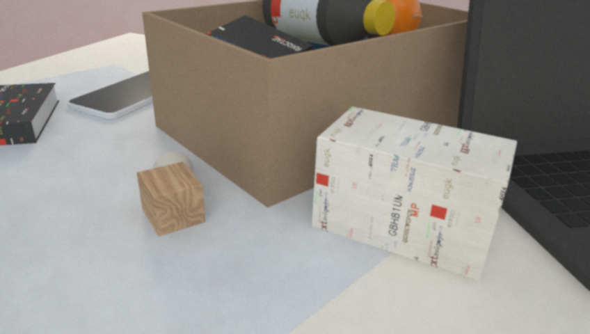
Which has the lower depth value, the phone at (x=115, y=98) or the surface at (x=327, y=196)?

the surface at (x=327, y=196)

What's the z-distance of the block at (x=171, y=197) from the camera (m)? Roughly is fine.

roughly 0.33 meters

Give me the depth of the box at (x=412, y=188). Give it in m. Roughly is fine.

roughly 0.30 meters

I'd like to know the distance between the surface at (x=335, y=202) and the bottle at (x=330, y=19). Give it in m. Roughly is fine.

roughly 0.19 meters

Depth reading at the bottle at (x=330, y=19) (m)? Roughly is fine.

roughly 0.44 meters

How far does the camera sit from the surface at (x=53, y=172) (m)? Roughly is fine.

roughly 0.42 meters

